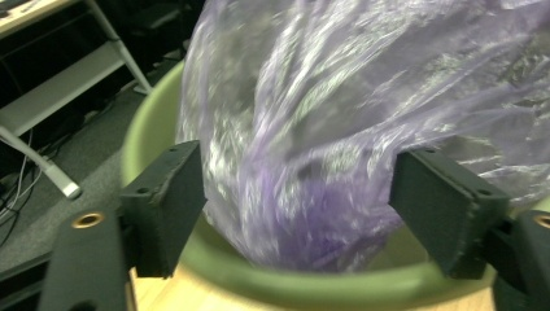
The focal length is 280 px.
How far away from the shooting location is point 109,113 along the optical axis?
1853 millimetres

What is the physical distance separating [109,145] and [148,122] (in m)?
1.708

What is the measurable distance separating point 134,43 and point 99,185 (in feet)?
3.332

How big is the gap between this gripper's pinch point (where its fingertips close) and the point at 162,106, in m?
0.111

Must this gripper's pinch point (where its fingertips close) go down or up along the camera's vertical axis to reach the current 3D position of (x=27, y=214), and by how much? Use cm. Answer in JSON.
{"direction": "down", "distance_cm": 28.5}

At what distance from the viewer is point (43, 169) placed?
1.512 meters

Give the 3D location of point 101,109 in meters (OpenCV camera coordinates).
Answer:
(-1.171, -0.313, 1.893)

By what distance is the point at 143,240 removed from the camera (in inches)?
2.75

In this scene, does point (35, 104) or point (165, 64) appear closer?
point (35, 104)

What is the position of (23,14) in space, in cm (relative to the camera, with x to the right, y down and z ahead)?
(-92.3, -51.9, 103.2)

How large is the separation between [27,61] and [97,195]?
835 mm

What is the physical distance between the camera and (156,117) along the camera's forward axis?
0.171 m

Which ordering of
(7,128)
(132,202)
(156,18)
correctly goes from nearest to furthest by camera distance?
(132,202)
(7,128)
(156,18)

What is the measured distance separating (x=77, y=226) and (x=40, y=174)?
6.456 feet

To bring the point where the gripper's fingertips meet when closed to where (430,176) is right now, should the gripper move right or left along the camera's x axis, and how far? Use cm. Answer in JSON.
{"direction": "right", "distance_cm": 3.5}

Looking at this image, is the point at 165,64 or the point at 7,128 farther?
the point at 165,64

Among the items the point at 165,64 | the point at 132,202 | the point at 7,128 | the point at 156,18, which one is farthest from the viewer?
the point at 165,64

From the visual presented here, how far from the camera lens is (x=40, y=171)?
1572mm

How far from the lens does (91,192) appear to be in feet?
4.598

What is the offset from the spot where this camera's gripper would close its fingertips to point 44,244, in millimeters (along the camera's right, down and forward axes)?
(-1037, 389, 1133)

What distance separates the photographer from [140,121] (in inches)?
6.33

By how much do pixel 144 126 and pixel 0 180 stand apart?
1995 mm

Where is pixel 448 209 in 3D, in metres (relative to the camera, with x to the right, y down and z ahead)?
(0.045, 0.014, 0.073)

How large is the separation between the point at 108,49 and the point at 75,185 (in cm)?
84.6

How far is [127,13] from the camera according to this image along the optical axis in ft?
6.022

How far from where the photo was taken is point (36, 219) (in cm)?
135.4
